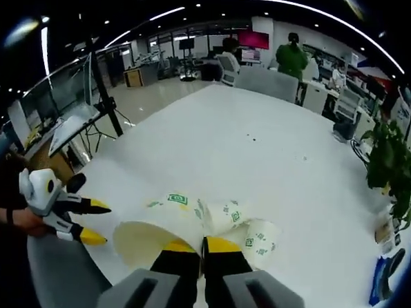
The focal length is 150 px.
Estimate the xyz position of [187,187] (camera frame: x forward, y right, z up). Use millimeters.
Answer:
(363, -46, -86)

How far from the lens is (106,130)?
218.9 centimetres

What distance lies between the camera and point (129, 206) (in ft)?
1.05

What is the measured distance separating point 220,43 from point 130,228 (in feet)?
19.10

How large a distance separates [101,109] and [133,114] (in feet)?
7.48

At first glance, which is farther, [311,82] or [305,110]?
[311,82]

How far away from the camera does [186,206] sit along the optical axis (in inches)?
4.41

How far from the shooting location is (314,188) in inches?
13.20

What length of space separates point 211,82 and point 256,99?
3.45 m

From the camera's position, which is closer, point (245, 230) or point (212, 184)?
point (245, 230)

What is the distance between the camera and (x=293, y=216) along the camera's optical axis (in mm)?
283

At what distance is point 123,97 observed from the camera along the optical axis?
12.064ft

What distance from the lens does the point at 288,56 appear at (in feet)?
4.90

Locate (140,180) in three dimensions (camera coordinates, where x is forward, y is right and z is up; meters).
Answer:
(0.385, -0.188, -0.073)

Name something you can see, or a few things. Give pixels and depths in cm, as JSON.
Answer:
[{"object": "table cups", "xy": [252, 238], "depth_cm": 21.0}]

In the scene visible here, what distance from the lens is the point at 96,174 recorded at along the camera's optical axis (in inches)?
15.79

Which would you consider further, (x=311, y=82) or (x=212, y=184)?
(x=311, y=82)

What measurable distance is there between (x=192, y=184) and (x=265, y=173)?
21.0 cm
